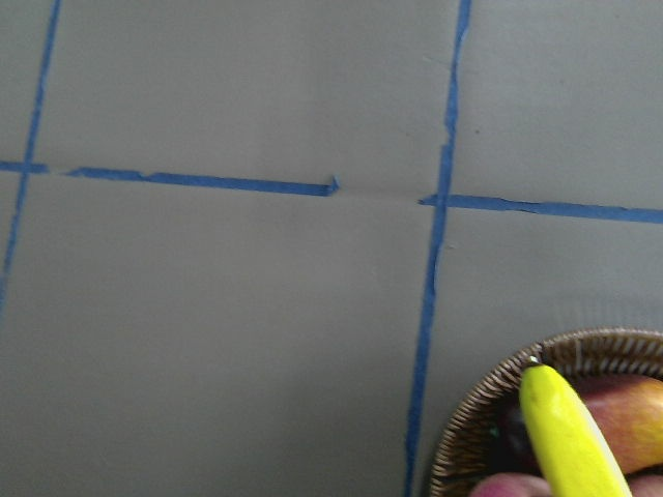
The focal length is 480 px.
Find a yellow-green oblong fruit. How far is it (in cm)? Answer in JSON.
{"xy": [578, 466], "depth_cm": 25.7}
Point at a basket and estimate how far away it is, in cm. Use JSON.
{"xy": [602, 351], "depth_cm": 32.1}
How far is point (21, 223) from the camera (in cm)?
46.0
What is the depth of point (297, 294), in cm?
39.9
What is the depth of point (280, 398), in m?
0.393
